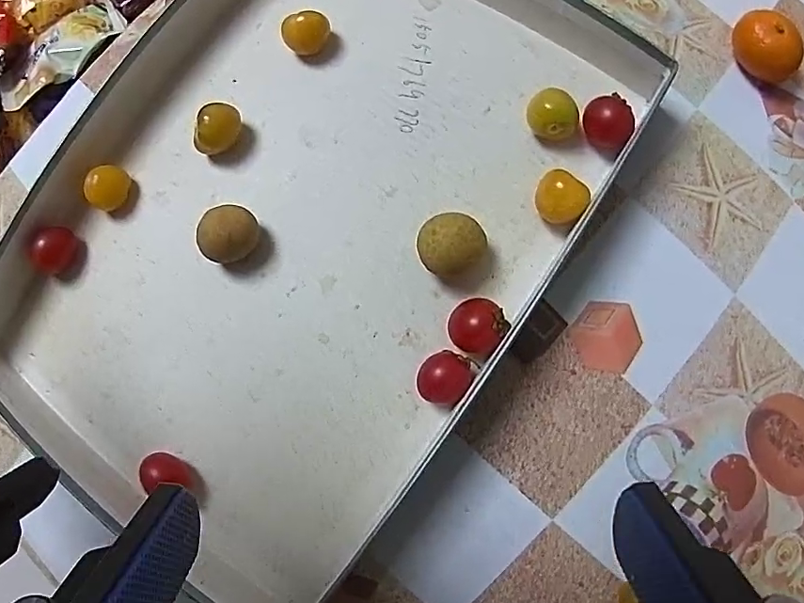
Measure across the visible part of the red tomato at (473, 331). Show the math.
True size: about 2.2 cm
Opposite edges: (462, 351), (491, 301)
Size in the image = sqrt((491 - 462)^2 + (351 - 301)^2) = 58 px
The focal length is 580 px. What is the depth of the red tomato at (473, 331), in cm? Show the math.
Distance from the camera = focal length * true size / size in the image = 580 * 2.2 / 58 = 22.0 cm
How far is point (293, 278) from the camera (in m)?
0.238
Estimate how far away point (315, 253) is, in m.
0.238
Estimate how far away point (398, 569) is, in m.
0.230
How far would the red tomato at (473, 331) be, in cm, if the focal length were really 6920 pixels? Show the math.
Distance from the camera = focal length * true size / size in the image = 6920 * 2.2 / 58 = 262.5 cm
